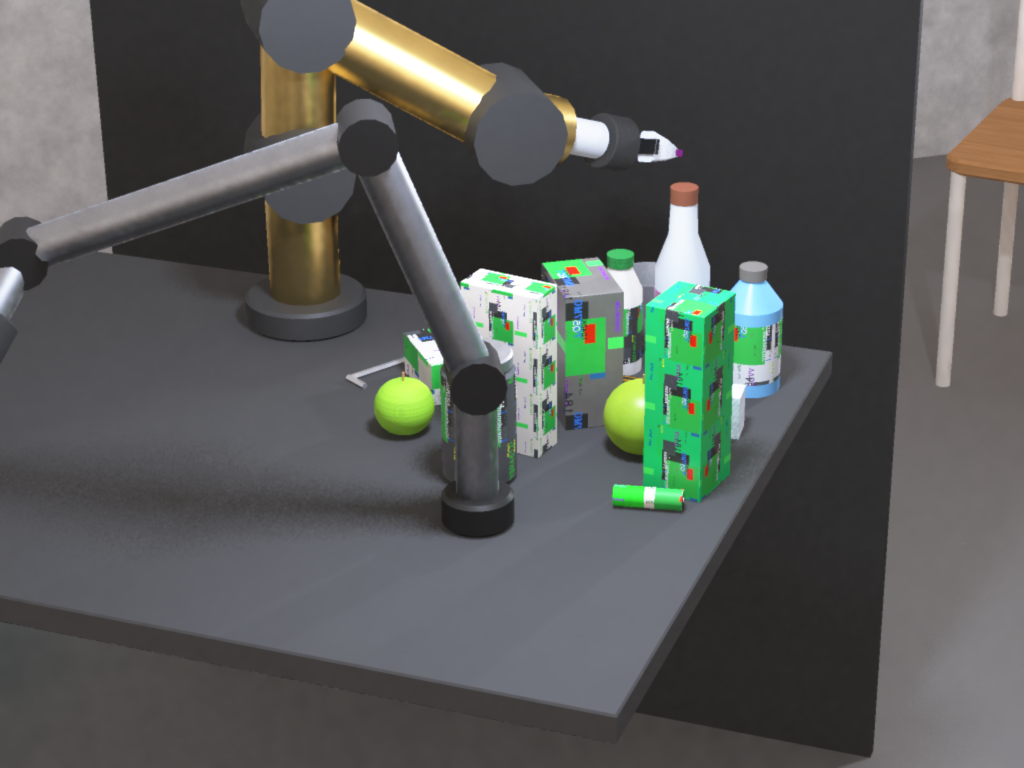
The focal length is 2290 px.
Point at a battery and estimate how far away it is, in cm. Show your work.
Position in the image: (648, 497)
Opposite edges: (613, 494), (684, 500)
Span in pixels = √((684 − 613)² + (500 − 494)²) = 71 px
Physical span ≈ 7.1 cm
Depth = focal length × physical span / span in pixels = 2290 × 7.1 / 71 = 229.0 cm
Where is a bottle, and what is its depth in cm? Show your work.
Position in the image: (757, 332)
Opposite edges: (755, 262), (759, 397)
Span in pixels = √((759 − 755)² + (397 − 262)²) = 135 px
Physical span ≈ 15.0 cm
Depth = focal length × physical span / span in pixels = 2290 × 15.0 / 135 = 254.4 cm
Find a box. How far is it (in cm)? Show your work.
Position in the image: (586, 339)
Opposite edges: (579, 259), (598, 426)
Span in pixels = √((598 − 579)² + (426 − 259)²) = 168 px
Physical span ≈ 18.1 cm
Depth = focal length × physical span / span in pixels = 2290 × 18.1 / 168 = 246.7 cm
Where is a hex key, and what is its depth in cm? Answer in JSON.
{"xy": [372, 370], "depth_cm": 259.0}
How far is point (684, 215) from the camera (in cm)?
246.6
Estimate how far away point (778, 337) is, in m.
2.510
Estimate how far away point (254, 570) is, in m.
2.190
